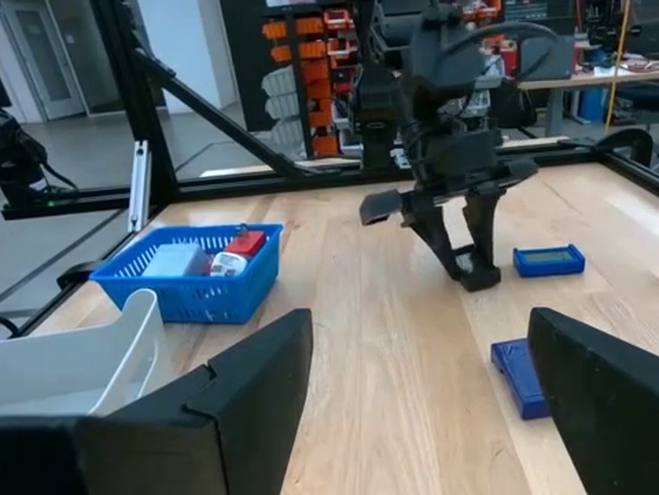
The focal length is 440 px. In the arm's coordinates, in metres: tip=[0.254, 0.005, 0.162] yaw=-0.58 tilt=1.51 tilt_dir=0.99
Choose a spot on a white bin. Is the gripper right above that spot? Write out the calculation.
White bin: at (80, 371)
Going straight down, the gripper lands: below the image
Offset right in the image ≈ -0.248 m
Offset up in the image ≈ 0.171 m
Image right, in the arm's axes = (cos(yaw), sin(yaw)) = (cos(-0.58), sin(-0.58)) = (0.836, -0.548)
Image up, in the arm's axes = (-sin(yaw), cos(yaw)) = (0.548, 0.836)
Move = offset right × image right + offset up × image up = -0.248 × (0.836, -0.548) + 0.171 × (0.548, 0.836) = (-0.114, 0.279) m
Target = tip + move = (0.254, 0.005) + (-0.114, 0.279) = (0.140, 0.284) m
Length of the move = √((-0.114)² + 0.279²) = 0.301 m
Lined up (within 0.02 m)? 0.301 ≥ 0.02, so no
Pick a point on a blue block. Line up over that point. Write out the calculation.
Blue block: at (510, 352)
Going straight down, the gripper lands: below the image
Offset right in the image ≈ 0.068 m
Offset up in the image ≈ 0.164 m
Image right, in the arm's axes = (cos(yaw), sin(yaw)) = (cos(-0.58), sin(-0.58)) = (0.836, -0.548)
Image up, in the arm's axes = (-sin(yaw), cos(yaw)) = (0.548, 0.836)
Move = offset right × image right + offset up × image up = 0.068 × (0.836, -0.548) + 0.164 × (0.548, 0.836) = (0.147, 0.100) m
Target = tip + move = (0.254, 0.005) + (0.147, 0.100) = (0.401, 0.105) m
Length of the move = √(0.147² + 0.100²) = 0.178 m
Lined up to begin with (within 0.02 m)? 0.178 ≥ 0.02, so no
